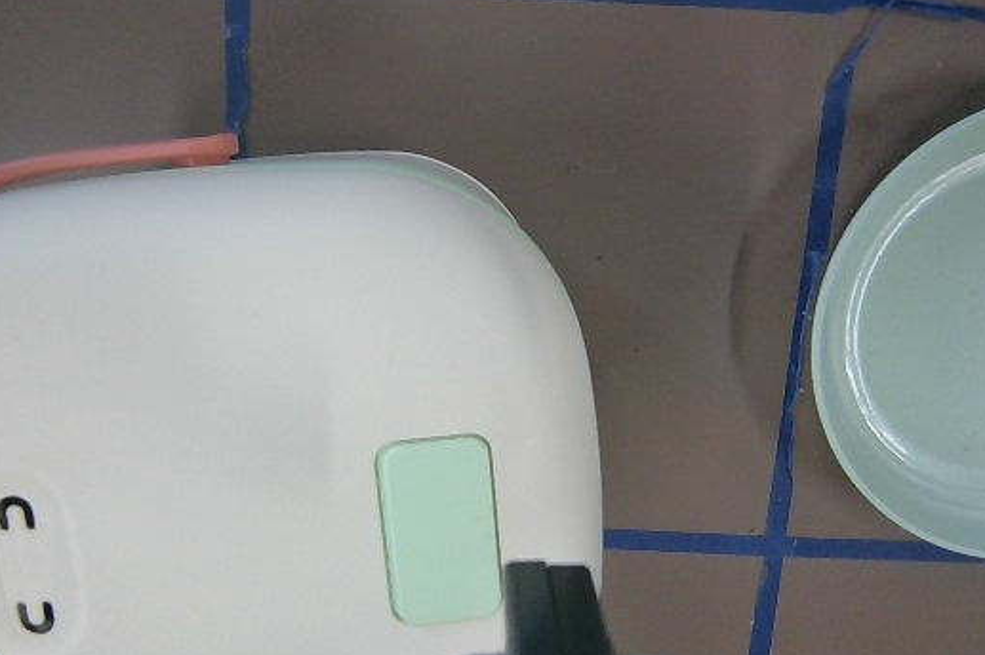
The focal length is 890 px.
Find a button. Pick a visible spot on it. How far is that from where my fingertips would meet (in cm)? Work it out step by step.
Where the fingertips would meet: pixel (546, 620), depth ≈ 16.0 cm
Button: pixel (439, 528), depth ≈ 19.8 cm
Ahead = object depth - fingertip depth = 19.8 - 16.0 = 3.8 cm
Right of the fingertips ≈ -2.1 cm
Down from the fingertips ≈ -0.7 cm
Total distance = √(ahead² + right² + down²) = √(3.8² + (-2.1)² + (-0.7)²) = 4.4 cm
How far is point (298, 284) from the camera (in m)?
0.192
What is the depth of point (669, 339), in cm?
38.7
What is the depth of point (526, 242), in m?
0.212
